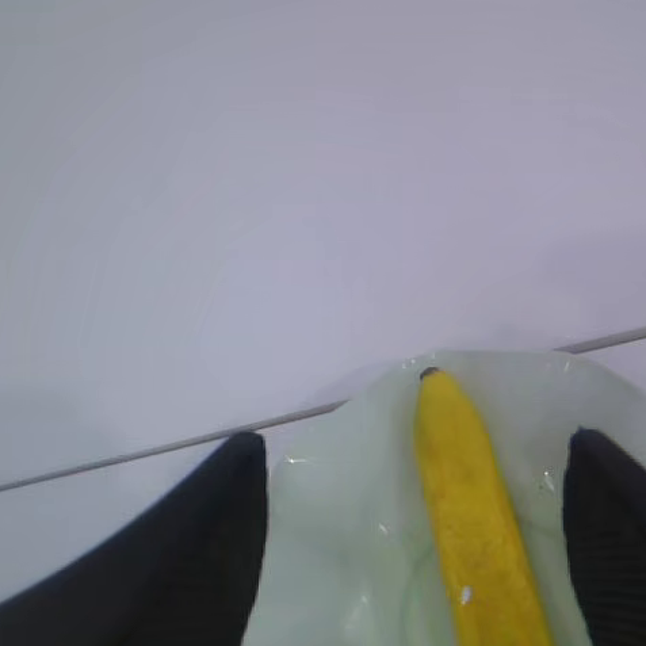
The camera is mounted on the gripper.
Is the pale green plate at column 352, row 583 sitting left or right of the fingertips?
left
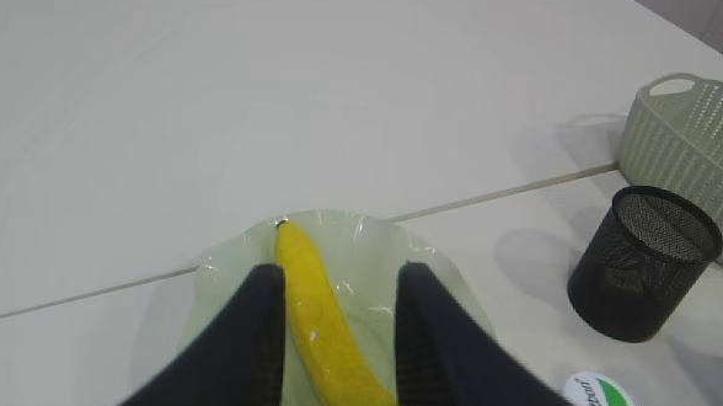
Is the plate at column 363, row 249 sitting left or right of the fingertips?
right
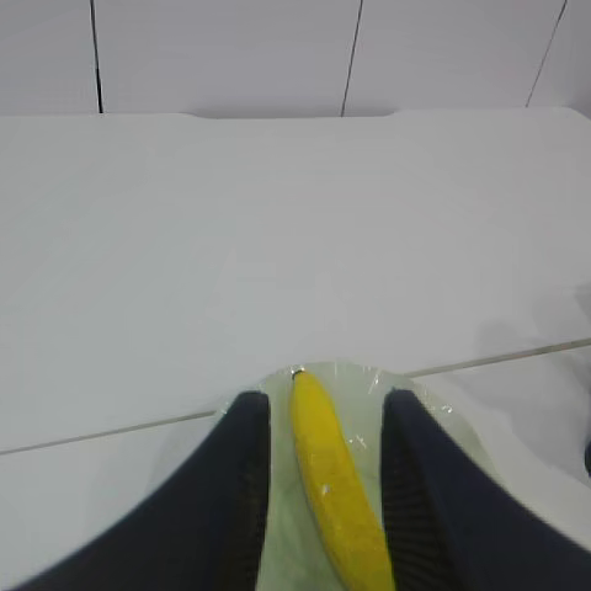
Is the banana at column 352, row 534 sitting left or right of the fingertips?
right
